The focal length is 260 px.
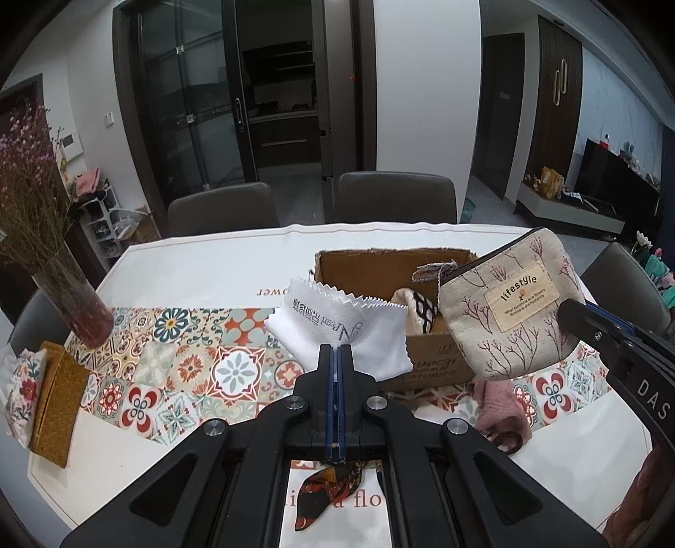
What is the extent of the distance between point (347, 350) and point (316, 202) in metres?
2.43

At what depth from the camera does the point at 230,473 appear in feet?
0.18

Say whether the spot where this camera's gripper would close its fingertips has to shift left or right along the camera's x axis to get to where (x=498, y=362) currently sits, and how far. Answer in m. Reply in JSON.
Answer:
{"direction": "right", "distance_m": 0.096}

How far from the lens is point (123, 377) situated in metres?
0.37

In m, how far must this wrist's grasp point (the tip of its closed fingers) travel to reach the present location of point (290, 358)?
0.30

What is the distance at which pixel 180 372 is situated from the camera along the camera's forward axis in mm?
393

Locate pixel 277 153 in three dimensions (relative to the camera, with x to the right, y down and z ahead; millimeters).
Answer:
(-767, -1789, 3102)

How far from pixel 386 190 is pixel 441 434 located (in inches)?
29.00

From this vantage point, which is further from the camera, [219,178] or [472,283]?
[219,178]

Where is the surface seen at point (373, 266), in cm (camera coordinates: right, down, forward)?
(5.7, -3.0, 37.4)

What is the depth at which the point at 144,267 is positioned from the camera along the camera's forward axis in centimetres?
62.8

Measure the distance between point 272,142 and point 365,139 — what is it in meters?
2.29

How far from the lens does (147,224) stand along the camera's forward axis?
4.811ft

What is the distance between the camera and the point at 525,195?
197.8 centimetres

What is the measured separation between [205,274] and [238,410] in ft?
1.20

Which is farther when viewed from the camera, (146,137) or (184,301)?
(146,137)

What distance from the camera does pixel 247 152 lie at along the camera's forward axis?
1368mm

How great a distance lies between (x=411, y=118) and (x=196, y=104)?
49.54 inches

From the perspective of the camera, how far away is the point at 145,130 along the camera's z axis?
45.06 inches

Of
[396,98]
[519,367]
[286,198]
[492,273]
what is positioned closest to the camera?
[519,367]

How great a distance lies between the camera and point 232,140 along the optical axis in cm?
133.4

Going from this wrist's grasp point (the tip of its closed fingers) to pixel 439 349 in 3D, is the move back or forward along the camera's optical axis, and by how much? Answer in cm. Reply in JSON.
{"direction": "forward", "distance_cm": 13.9}

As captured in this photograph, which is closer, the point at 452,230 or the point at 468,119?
the point at 452,230

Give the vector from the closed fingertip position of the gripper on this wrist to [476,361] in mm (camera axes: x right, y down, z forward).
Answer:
(84, 9, 2)

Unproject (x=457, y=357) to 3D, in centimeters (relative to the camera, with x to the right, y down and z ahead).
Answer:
(15.2, 8.7, 28.7)

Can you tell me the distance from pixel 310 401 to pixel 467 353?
0.10 m

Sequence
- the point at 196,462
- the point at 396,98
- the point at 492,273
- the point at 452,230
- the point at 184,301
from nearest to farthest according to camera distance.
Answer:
the point at 196,462, the point at 492,273, the point at 184,301, the point at 452,230, the point at 396,98
